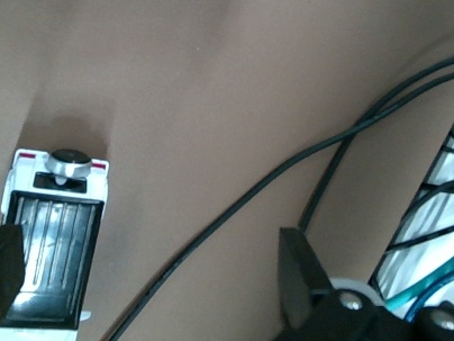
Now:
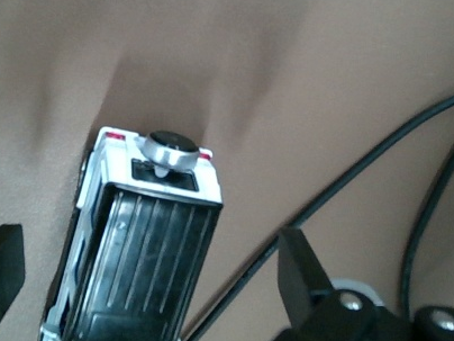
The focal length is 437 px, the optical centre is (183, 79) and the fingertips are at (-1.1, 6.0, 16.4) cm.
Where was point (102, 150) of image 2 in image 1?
[15, 166]
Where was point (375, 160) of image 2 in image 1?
[255, 195]
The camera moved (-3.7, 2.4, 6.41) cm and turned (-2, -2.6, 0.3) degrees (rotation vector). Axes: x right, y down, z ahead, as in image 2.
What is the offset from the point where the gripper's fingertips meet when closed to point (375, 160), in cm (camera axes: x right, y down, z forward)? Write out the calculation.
In image 1: (255, 195)
Lens distortion: small
Corrected for the turn = (255, 195) rotated by (2, 2.6, -0.3) degrees = (275, 179)
Disparity in x = 275 - 375 = -100 px
Pixels from centre = 275 - 183 = 92 px
Depth = (focal length * move right - pixels from centre * move ahead) / disparity = (437 * (-3.7) - 92 * 6.41) / (-100) = (-1616.9 - 589.72) / (-100) = -2206.62 / (-100) = 22.1 cm
Right of the camera = (x - centre x) * depth / focal length = (375 - 183) * 22.1 / 437 = 9.7 cm
Down from the camera = (y - centre y) * depth / focal length = (160 - 79) * 22.1 / 437 = 4.1 cm
From the fingertips = (right, down, depth) - fingertips = (9.7, 4.1, 22.1) - (-1.1, 6.0, 16.4) = (10.8, -1.9, 5.7) cm
Between the fingers? no
